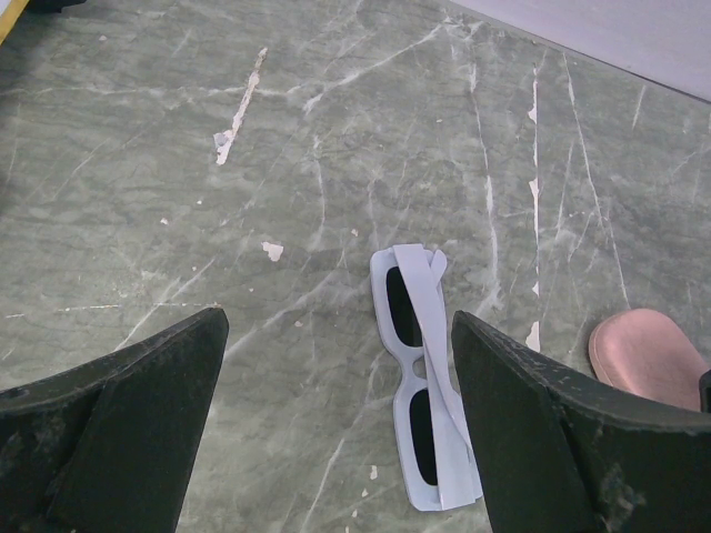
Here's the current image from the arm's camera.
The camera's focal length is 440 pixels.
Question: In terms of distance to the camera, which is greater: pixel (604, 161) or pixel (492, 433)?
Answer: pixel (604, 161)

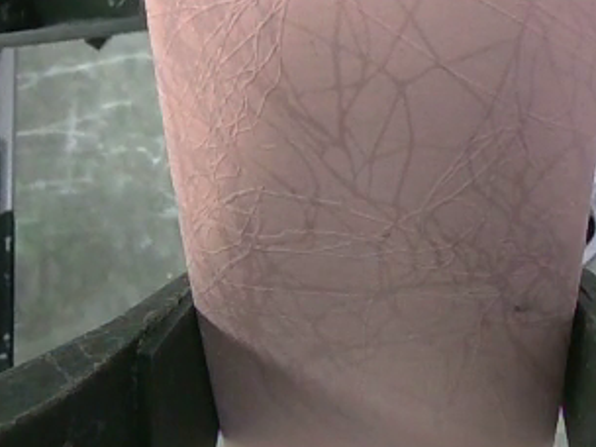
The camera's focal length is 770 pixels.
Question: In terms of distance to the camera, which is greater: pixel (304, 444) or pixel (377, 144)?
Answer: pixel (304, 444)

